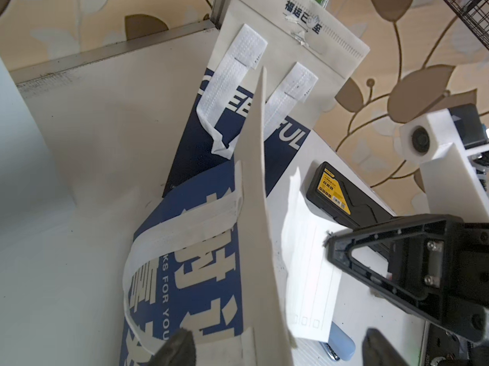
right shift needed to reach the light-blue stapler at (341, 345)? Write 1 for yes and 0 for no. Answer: 1
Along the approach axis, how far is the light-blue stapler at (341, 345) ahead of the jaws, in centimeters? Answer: 16.9
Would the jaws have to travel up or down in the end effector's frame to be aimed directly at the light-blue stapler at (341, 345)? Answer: down
